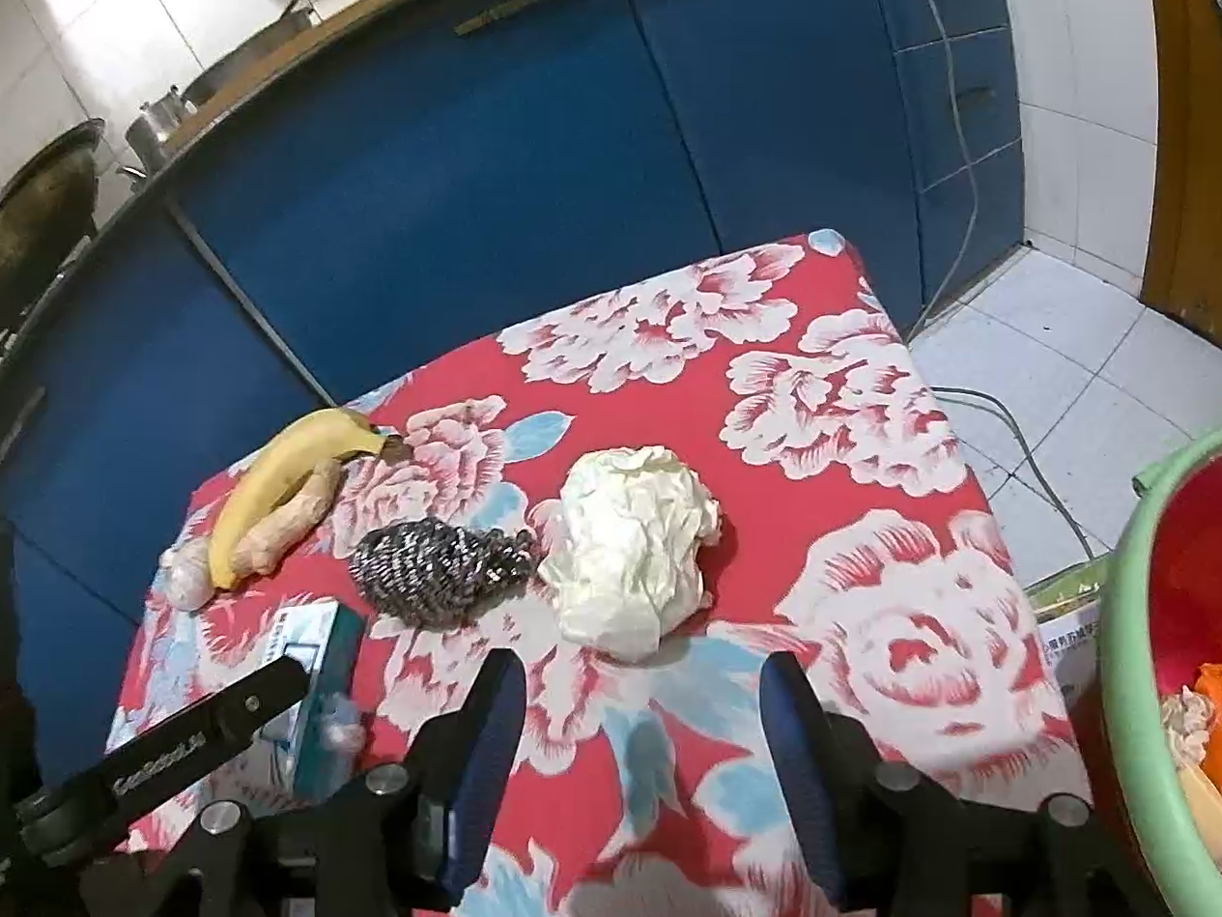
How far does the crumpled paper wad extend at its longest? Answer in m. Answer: 0.065 m
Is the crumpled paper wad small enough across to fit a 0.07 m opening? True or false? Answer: true
